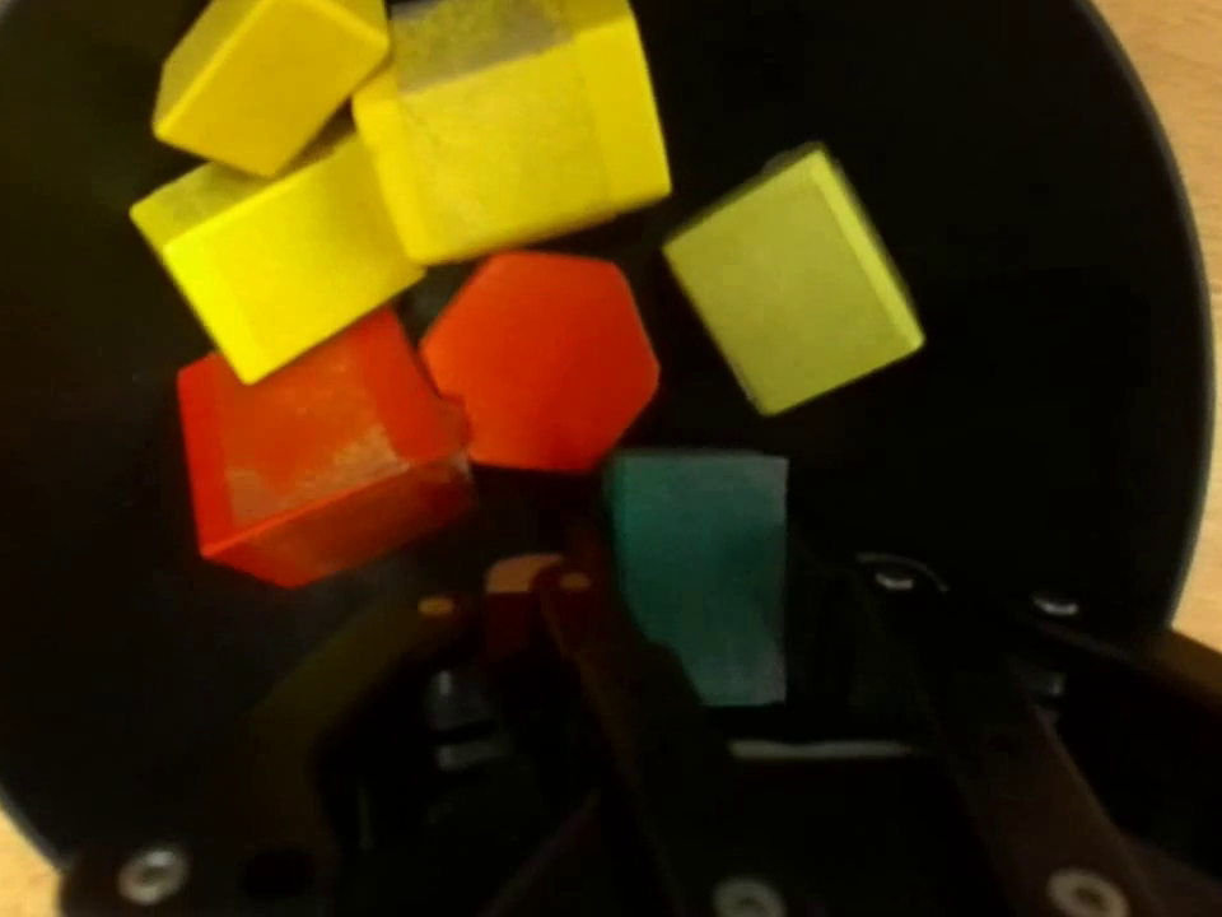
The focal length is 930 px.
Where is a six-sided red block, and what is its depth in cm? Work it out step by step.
Pixel: (545, 363)
Edges: (500, 255), (583, 470)
Apparent span = √((583 - 500)² + (470 - 255)²) = 230 px
Actual span ≈ 3.5 cm
Depth = focal length · actual span / apparent span = 930 · 3.5 / 230 = 14.2 cm
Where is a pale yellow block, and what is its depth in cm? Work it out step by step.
Pixel: (794, 280)
Edges: (737, 189), (852, 381)
Apparent span = √((852 - 737)² + (381 - 189)²) = 224 px
Actual span ≈ 3.4 cm
Depth = focal length · actual span / apparent span = 930 · 3.4 / 224 = 14.1 cm
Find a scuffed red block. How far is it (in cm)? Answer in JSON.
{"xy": [303, 440], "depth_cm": 13.8}
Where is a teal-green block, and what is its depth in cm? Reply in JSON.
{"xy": [704, 541], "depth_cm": 14.5}
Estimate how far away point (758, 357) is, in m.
0.15
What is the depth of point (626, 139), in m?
0.12
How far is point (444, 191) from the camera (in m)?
0.13
